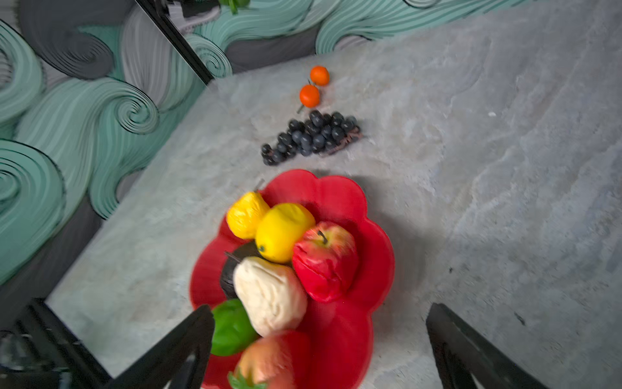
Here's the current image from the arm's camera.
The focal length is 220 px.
how far away is the red bowl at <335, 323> from the camera in this shot
A rough figure will do. -> 234 millimetres
How much reach is still needed along the approach axis to get level with the dark leafy fruit at <318, 139>? A rough figure will do. -> 277 millimetres
How far is the red bowl displaced vertically from the end effector's aim, in the end effector frame? A rough figure will do. -> 136 millimetres down
What lateral correction lines the TCP up with the red bowl? A rough figure will do. -> 19 millimetres right
